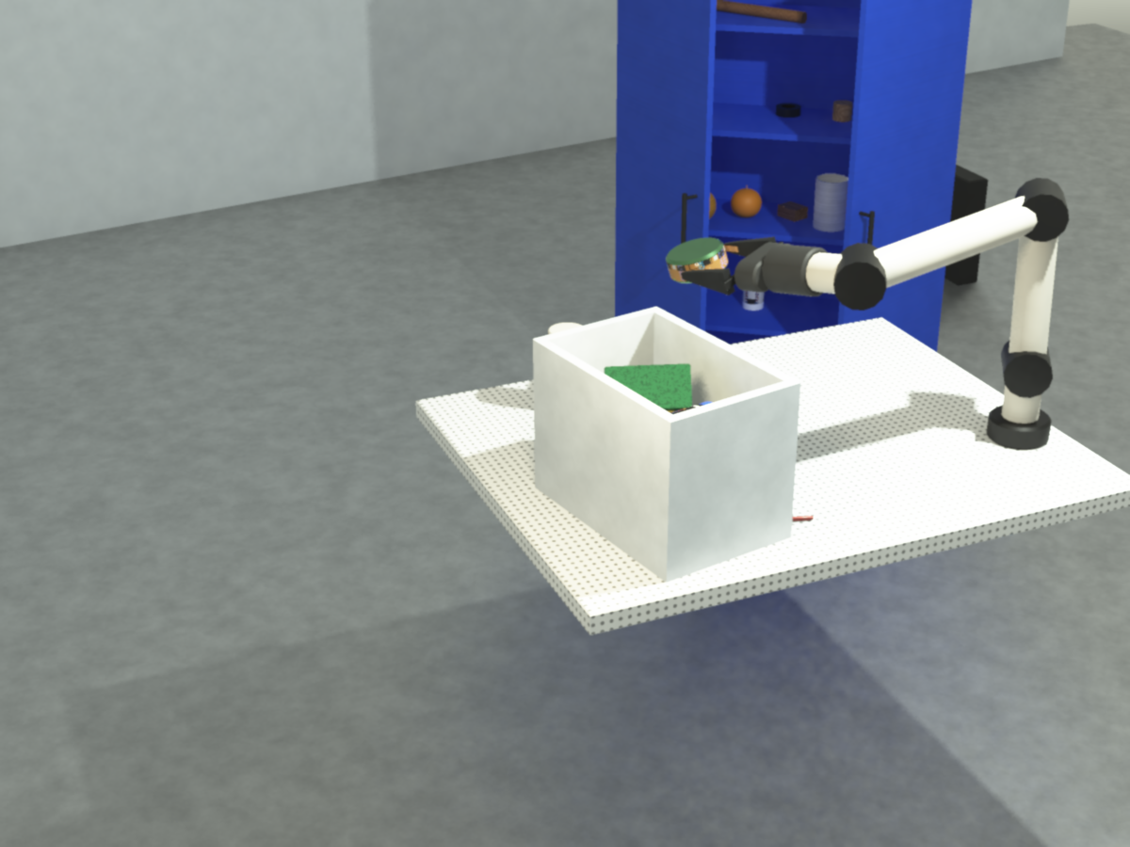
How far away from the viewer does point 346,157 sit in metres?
5.652

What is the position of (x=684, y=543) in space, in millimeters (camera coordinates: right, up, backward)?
(146, -147, -2048)

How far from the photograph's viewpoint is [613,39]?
6.035m

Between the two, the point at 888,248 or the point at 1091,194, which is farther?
the point at 1091,194

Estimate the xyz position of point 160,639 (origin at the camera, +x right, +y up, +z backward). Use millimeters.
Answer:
(-769, -411, -3182)

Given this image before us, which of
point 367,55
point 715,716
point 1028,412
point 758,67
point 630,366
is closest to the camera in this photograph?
point 630,366

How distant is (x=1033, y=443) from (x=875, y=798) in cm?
71.5

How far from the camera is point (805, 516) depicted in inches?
86.27

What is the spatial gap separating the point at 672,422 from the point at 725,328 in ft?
6.507

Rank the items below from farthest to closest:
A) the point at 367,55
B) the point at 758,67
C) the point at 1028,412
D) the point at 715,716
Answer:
the point at 367,55 > the point at 758,67 > the point at 715,716 > the point at 1028,412

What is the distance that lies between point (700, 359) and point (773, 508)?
0.229 metres

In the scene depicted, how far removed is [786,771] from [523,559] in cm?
83.8

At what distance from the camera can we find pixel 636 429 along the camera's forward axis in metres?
2.028

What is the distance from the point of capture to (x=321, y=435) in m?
3.967

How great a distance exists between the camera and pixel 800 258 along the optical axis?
2217mm

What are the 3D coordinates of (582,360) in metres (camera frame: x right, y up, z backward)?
(0.023, 0.083, -2.228)

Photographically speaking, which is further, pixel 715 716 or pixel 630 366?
pixel 715 716

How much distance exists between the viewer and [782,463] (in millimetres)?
2095

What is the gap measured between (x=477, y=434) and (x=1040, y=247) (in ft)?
2.712

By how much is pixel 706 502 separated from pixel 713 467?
46 millimetres

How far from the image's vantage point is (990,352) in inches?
172.79

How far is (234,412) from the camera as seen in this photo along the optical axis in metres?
4.082

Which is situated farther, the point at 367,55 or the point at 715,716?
the point at 367,55
